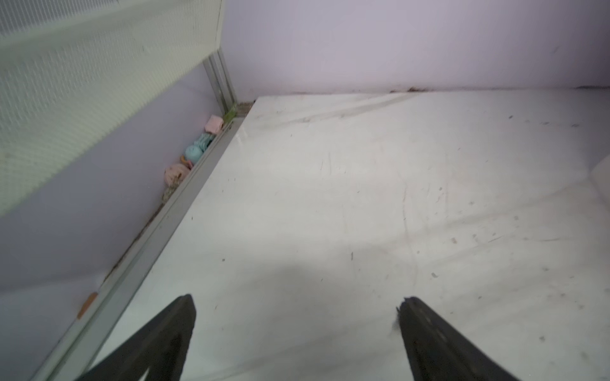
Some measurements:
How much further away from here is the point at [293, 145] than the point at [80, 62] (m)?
The point at [293, 145] sits 0.218 meters further back.
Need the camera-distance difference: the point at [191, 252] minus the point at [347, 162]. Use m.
About -0.059 meters.
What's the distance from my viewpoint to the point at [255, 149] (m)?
I'd say 0.339 meters.
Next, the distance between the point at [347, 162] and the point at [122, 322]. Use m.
0.287 meters
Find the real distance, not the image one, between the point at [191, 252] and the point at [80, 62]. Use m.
Somewhere around 0.176 meters.
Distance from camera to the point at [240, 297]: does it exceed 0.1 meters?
Yes.
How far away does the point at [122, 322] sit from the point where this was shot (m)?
That's 0.194 meters.
